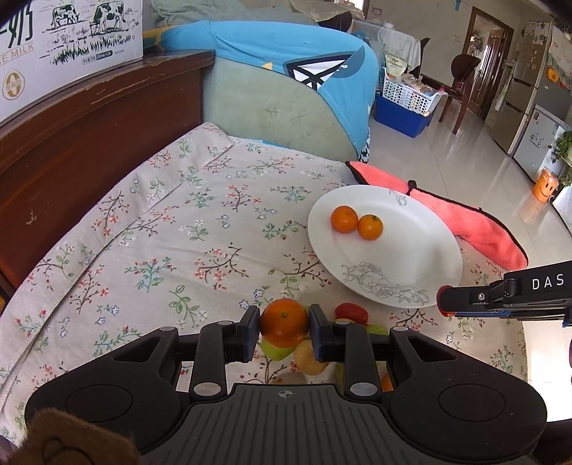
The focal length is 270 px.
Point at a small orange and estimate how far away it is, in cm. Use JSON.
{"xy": [344, 217], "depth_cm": 30.1}
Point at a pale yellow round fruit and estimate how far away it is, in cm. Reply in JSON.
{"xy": [304, 359], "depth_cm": 19.0}
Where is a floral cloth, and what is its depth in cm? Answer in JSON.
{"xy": [201, 234], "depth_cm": 29.1}
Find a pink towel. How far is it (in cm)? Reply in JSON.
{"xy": [479, 228], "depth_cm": 32.4}
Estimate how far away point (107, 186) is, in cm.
28.2
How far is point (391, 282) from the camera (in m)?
0.271
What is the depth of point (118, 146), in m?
0.278
